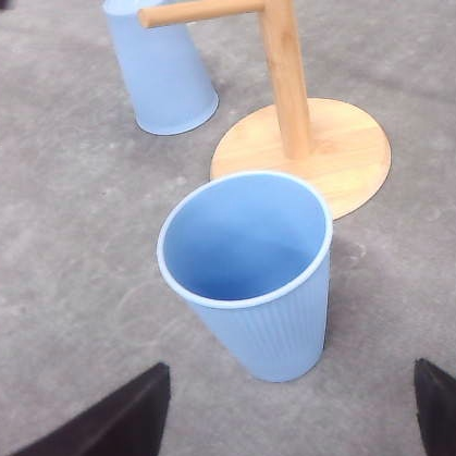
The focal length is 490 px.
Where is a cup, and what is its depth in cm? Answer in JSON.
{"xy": [243, 245], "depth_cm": 28.4}
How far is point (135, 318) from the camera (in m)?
0.342
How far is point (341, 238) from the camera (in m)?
0.360
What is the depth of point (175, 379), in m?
0.308
